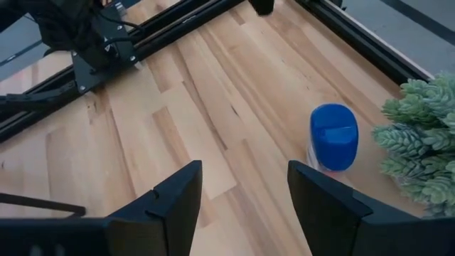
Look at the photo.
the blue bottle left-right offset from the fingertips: 0.085m to the right
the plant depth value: 0.184m
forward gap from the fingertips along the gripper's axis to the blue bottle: 0.094m
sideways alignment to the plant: 0.146m to the right
